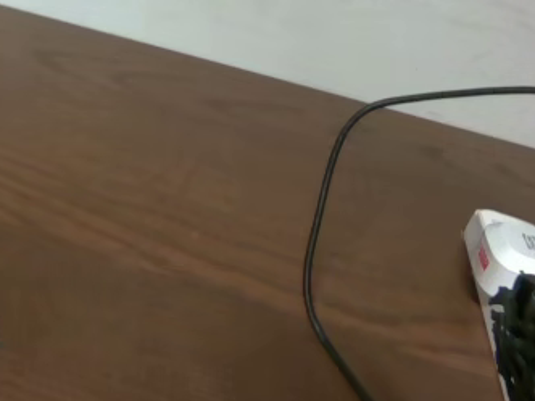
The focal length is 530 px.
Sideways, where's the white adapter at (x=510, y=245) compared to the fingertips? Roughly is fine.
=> Right: 17 centimetres
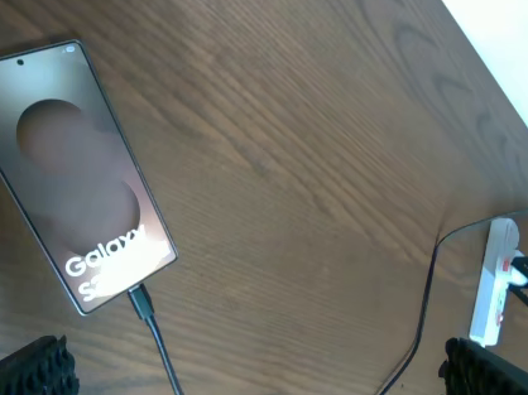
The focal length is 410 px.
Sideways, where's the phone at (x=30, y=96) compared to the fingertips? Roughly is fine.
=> Left: 14 centimetres
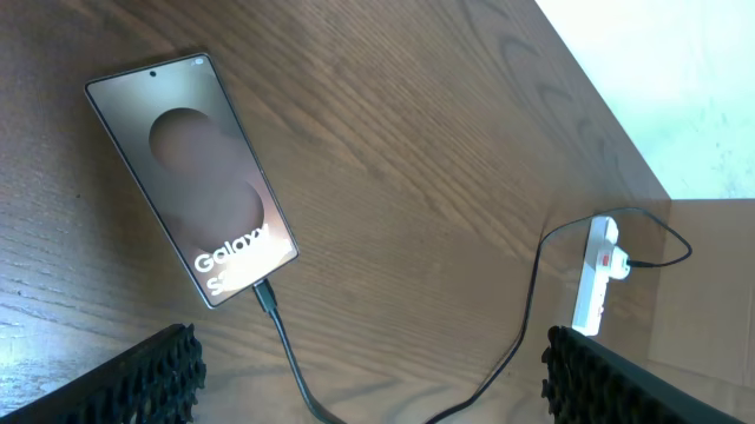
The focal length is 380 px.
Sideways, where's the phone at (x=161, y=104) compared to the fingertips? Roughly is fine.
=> Left: 14 centimetres
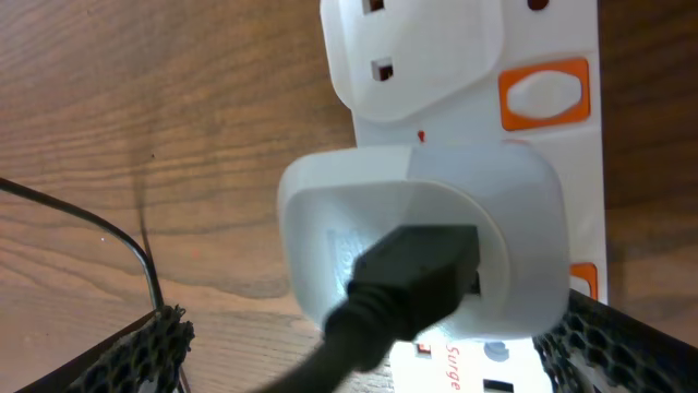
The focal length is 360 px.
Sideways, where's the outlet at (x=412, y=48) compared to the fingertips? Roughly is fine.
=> Right: 2 centimetres
